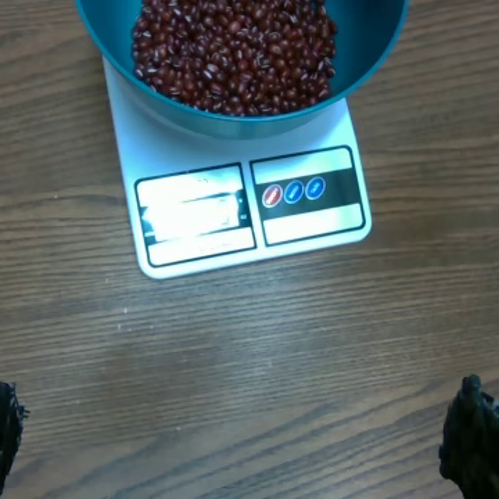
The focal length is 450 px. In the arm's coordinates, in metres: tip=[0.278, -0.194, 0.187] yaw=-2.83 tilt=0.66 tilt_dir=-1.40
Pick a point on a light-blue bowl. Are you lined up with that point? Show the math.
Light-blue bowl: pixel (369, 20)
Spot straight below the gripper: (204, 362)
Error right in the picture ~ 0.086 m
Error up in the picture ~ 0.195 m
Picture right, in the arm's axes = (cos(yaw), sin(yaw)) = (cos(-2.83), sin(-2.83)) = (-0.952, -0.307)
Picture up, in the arm's axes = (-sin(yaw), cos(yaw)) = (0.307, -0.952)
Move = error right * picture right + error up * picture up = 0.086 * (-0.952, -0.307) + 0.195 * (0.307, -0.952) = (-0.022, -0.212) m
Target = tip + move = (0.278, -0.194) + (-0.022, -0.212) = (0.256, -0.406) m
Distance to move = sqrt((-0.022)**2 + (-0.212)**2) = 0.213 m
Lined up (within 0.02 m)? 0.213 >= 0.02, so no
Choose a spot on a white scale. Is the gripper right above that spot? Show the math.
White scale: pixel (240, 201)
Spot straight below the gripper: (204, 362)
Error right in the picture ~ 0.020 m
Error up in the picture ~ 0.100 m
Picture right, in the arm's axes = (cos(yaw), sin(yaw)) = (cos(-2.83), sin(-2.83)) = (-0.952, -0.307)
Picture up, in the arm's axes = (-sin(yaw), cos(yaw)) = (0.307, -0.952)
Move = error right * picture right + error up * picture up = 0.020 * (-0.952, -0.307) + 0.100 * (0.307, -0.952) = (0.012, -0.101) m
Target = tip + move = (0.278, -0.194) + (0.012, -0.101) = (0.290, -0.295) m
Distance to move = sqrt(0.012**2 + (-0.101)**2) = 0.102 m
Lined up (within 0.02 m)? 0.102 >= 0.02, so no
